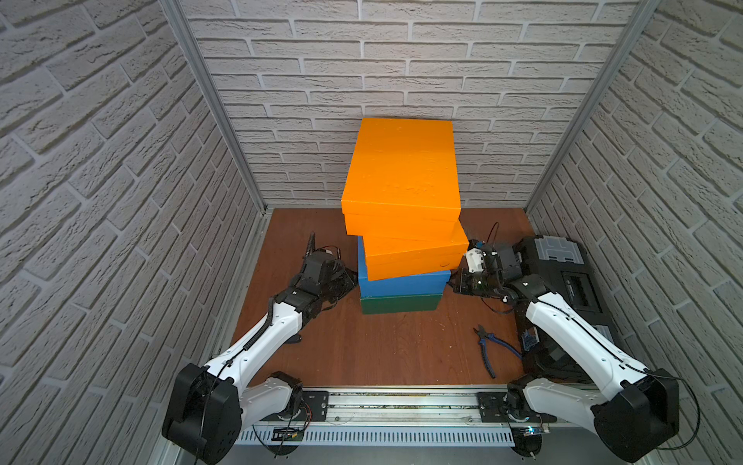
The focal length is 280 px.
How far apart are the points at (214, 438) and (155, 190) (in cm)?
57.7
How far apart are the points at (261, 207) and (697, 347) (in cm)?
141.5
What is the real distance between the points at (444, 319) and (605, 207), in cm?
59.6
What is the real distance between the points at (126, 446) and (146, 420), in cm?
5.5
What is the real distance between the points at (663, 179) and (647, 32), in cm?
39.2
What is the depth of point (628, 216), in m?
0.767
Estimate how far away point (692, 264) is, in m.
0.605
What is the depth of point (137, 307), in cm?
62.9
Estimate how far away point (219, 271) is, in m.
0.955
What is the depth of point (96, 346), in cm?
54.3
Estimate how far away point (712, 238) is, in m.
0.568
